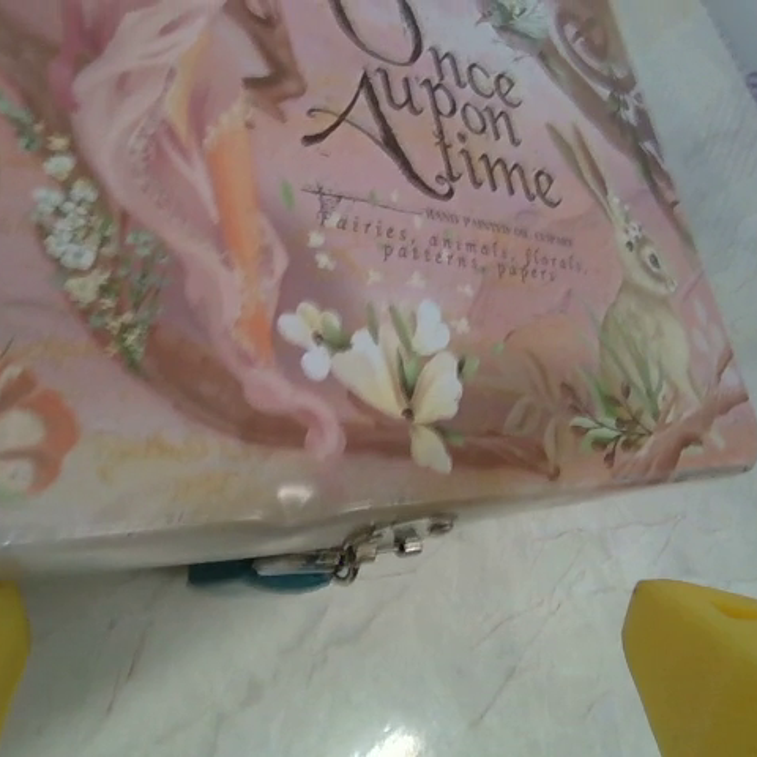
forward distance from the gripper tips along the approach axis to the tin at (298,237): 0.036 m
